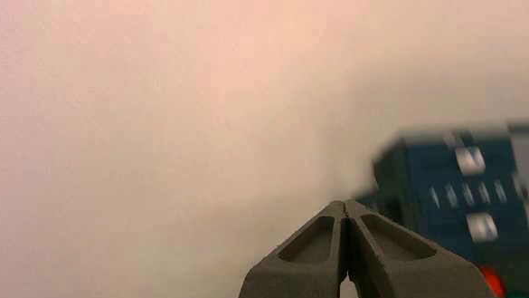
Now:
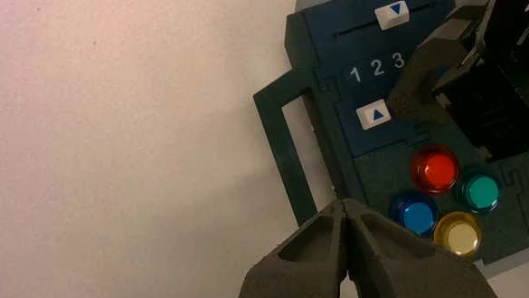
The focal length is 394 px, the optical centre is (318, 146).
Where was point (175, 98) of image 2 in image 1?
[276, 182]
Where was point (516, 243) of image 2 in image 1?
out of view
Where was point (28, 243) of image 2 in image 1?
[122, 271]
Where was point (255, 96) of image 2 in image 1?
[357, 198]
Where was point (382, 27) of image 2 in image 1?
[463, 173]
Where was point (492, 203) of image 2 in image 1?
out of view
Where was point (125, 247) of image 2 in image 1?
[198, 297]
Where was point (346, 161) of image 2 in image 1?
hidden
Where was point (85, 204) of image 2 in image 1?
[179, 250]
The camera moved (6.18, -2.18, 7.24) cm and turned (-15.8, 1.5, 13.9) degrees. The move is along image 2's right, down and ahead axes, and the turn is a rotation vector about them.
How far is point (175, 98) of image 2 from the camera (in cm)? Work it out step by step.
Same point in image 1: (276, 182)
Lens distortion: small
Without the rotation = (276, 182) rotated by (15.8, -1.5, -13.9) degrees = (262, 84)
Disparity in x = 262 - 175 = 87 px
Pixels from centre = 262 - 318 = -56 px
Depth = (focal length * move right - pixels from centre * move ahead) / disparity = (394 * 6.18 - (-56) * 7.24) / 87 = (2434.92 - (-405.44)) / 87 = 2840.36 / 87 = 32.6 cm
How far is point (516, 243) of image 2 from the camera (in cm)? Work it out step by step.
Same point in image 1: out of view, so can't triangulate
Depth by eye: about 26.7 cm
